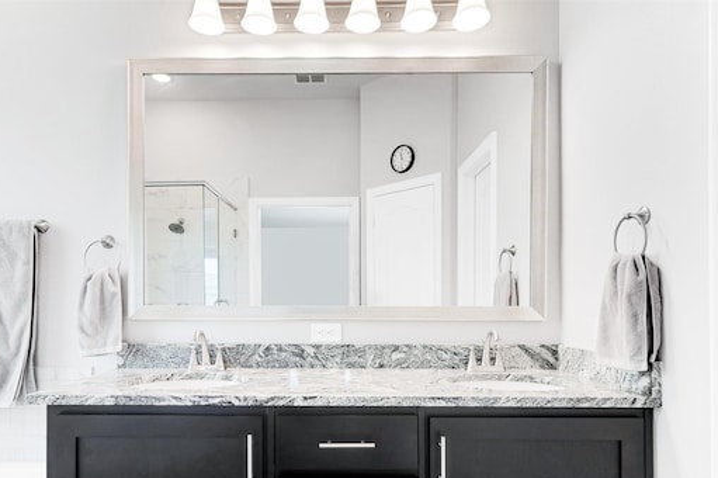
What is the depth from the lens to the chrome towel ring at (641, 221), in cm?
141.9
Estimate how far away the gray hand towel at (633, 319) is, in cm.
135.4
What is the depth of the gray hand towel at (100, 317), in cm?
197.4
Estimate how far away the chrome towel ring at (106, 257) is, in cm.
205.9
